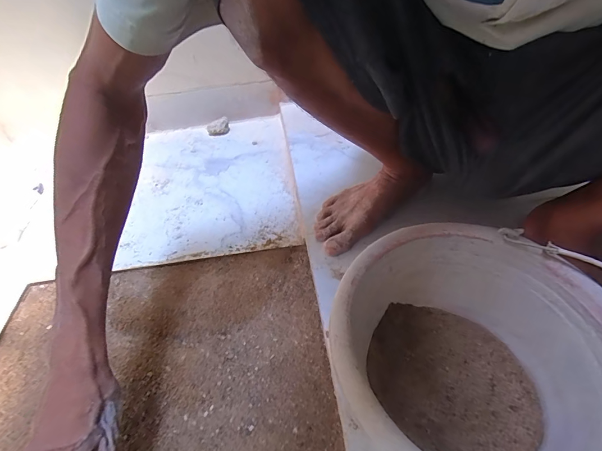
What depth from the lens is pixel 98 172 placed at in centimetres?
31.5

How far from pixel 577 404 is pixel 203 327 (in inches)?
17.81

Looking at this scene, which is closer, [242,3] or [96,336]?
[242,3]

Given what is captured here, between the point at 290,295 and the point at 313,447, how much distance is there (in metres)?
0.210

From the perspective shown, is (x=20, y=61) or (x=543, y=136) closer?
(x=543, y=136)

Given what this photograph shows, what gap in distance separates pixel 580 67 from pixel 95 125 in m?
0.444

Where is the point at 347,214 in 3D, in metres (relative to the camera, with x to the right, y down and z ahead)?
(0.079, -0.020, 0.548)

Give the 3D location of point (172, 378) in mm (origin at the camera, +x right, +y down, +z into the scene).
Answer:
(-180, 215, 448)

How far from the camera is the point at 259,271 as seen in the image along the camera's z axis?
0.559 meters

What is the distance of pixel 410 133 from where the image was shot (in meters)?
0.414

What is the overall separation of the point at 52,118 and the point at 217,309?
949 mm

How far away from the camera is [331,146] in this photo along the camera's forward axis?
724 millimetres

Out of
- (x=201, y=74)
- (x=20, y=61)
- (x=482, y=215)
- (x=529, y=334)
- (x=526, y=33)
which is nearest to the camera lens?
(x=526, y=33)

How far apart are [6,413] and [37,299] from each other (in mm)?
180

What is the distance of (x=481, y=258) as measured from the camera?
13.93 inches

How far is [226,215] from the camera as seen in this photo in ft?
2.120

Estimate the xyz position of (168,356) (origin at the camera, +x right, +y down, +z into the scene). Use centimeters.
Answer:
(-19.6, 19.3, 47.2)

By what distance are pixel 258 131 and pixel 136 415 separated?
660mm

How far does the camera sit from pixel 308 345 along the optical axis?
465 millimetres

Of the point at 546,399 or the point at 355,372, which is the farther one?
the point at 546,399

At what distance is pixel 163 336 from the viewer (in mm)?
495

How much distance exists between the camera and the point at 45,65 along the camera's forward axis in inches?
39.49

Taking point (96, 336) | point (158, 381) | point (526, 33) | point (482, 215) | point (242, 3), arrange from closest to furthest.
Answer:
point (242, 3) → point (526, 33) → point (96, 336) → point (158, 381) → point (482, 215)
